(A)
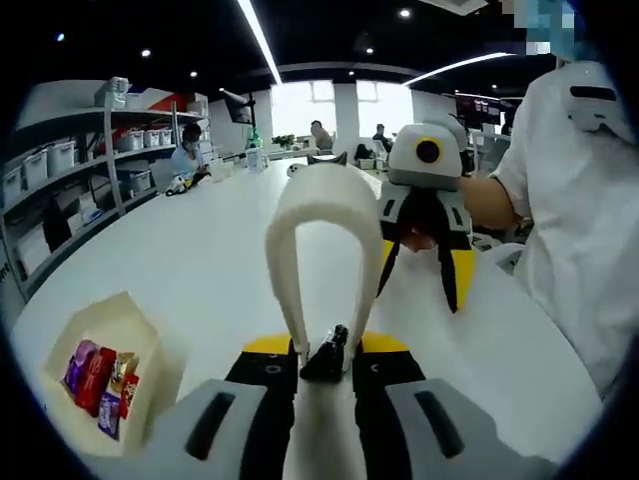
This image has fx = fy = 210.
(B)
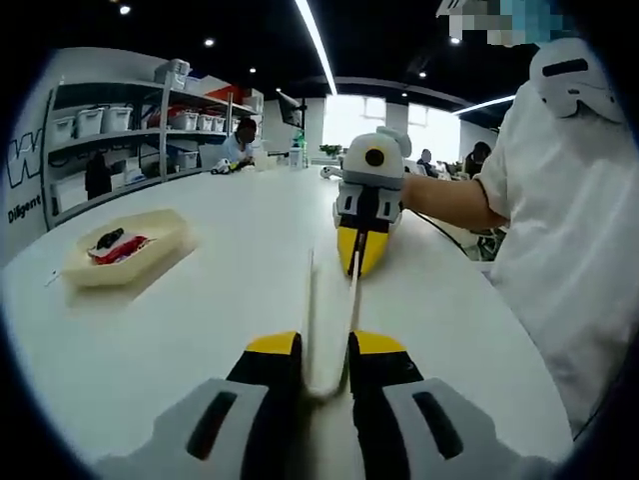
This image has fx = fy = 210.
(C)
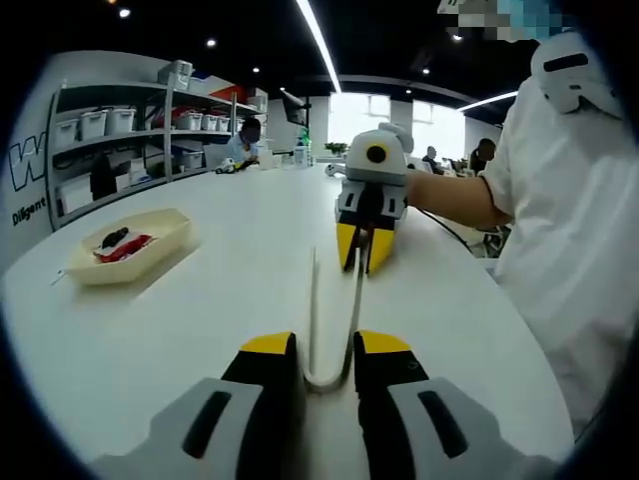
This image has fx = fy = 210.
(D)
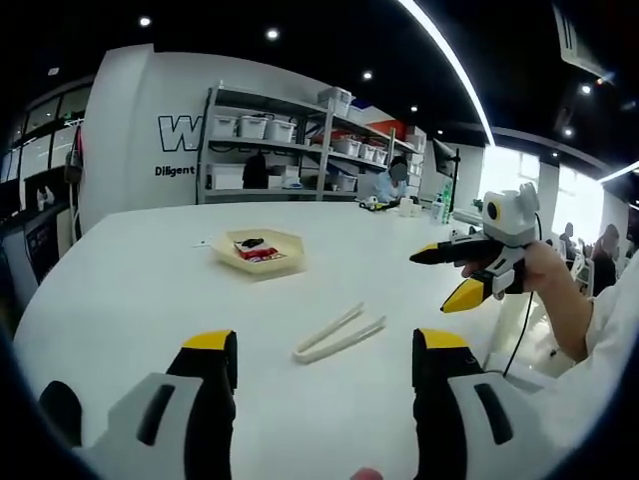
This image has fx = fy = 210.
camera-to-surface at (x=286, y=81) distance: 2417 millimeters.
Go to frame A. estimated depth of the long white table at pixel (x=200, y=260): 277 millimeters.
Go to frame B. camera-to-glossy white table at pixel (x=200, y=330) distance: 119 millimeters.
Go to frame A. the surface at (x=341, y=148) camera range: 5266 millimeters.
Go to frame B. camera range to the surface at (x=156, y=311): 124 millimeters.
